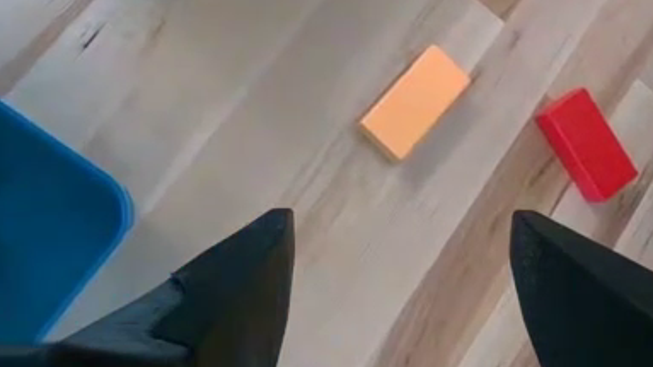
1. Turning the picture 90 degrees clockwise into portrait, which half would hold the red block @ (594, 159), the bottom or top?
bottom
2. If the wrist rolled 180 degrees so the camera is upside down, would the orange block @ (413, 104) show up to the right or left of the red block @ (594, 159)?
right
